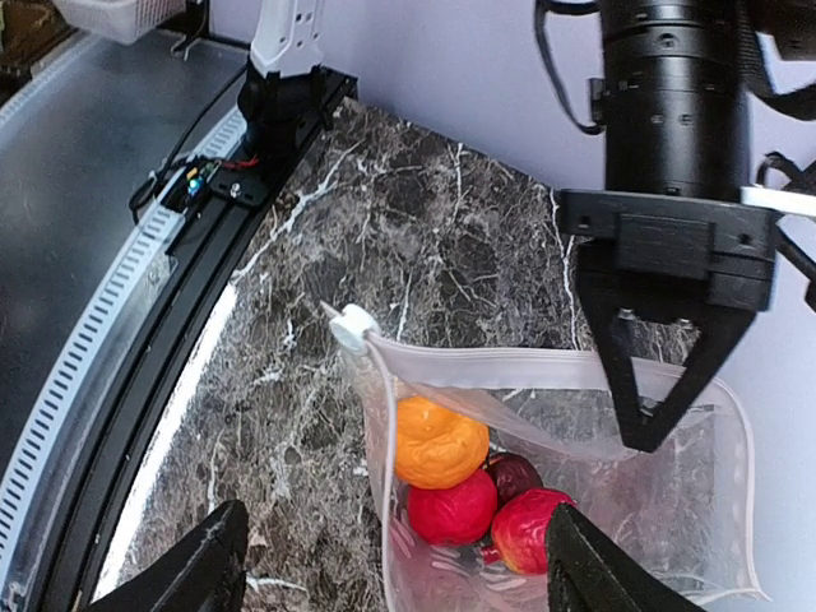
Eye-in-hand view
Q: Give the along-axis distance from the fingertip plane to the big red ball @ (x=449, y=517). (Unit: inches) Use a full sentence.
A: Along the gripper's pointing direction, the big red ball @ (x=449, y=517) lies ahead of the fingertips by 5.5 in.
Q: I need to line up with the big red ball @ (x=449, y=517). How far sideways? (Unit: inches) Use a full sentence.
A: The lateral move that lines the hand up with the big red ball @ (x=449, y=517) is 1.5 in right.
